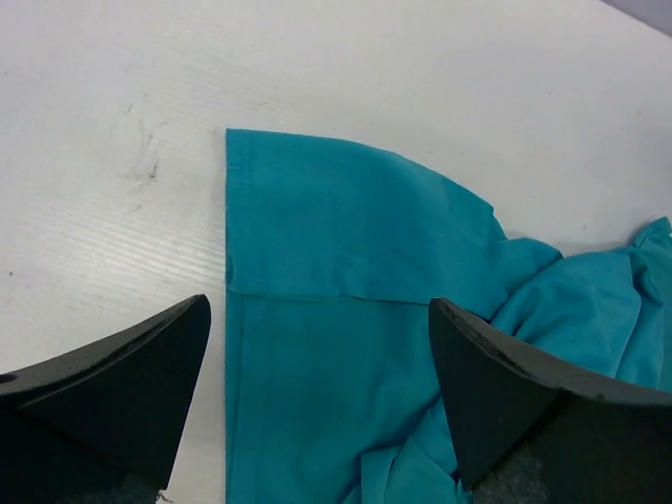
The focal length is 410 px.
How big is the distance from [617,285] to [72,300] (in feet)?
1.211

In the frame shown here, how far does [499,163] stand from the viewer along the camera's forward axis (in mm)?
324

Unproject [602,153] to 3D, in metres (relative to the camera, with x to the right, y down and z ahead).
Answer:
(0.233, -0.089, 0.354)

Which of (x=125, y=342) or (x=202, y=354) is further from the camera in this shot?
(x=202, y=354)

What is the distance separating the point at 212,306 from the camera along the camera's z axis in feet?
0.841

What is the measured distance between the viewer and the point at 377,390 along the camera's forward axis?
27.1cm

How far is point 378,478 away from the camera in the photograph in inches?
9.84

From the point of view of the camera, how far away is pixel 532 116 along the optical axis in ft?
1.110

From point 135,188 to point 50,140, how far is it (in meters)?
0.055

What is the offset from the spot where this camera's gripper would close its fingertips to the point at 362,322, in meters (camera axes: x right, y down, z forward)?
(0.024, 0.027, 0.125)

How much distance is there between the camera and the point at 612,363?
0.926 feet

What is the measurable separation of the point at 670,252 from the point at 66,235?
44.6 centimetres

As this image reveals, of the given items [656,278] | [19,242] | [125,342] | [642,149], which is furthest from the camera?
[642,149]

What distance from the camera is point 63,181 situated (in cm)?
24.2

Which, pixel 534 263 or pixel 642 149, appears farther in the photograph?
pixel 642 149

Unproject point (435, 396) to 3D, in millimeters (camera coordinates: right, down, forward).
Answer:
(66, 92, 270)

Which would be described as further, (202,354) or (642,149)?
(642,149)

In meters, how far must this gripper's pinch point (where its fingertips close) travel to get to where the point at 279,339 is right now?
0.121

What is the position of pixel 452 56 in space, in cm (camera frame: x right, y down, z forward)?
(9.3, -15.8, 32.3)

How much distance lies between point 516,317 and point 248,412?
181mm

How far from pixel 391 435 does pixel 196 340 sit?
0.591ft

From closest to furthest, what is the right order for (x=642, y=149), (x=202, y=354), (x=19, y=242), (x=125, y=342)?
(x=125, y=342), (x=202, y=354), (x=19, y=242), (x=642, y=149)

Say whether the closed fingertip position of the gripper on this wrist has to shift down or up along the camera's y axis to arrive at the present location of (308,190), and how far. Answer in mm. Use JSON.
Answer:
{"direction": "up", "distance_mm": 61}

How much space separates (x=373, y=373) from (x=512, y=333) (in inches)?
3.77

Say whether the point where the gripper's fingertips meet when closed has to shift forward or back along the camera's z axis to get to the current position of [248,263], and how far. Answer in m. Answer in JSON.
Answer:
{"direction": "forward", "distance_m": 0.111}

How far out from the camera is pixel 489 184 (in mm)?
320

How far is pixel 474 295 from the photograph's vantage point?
0.874ft
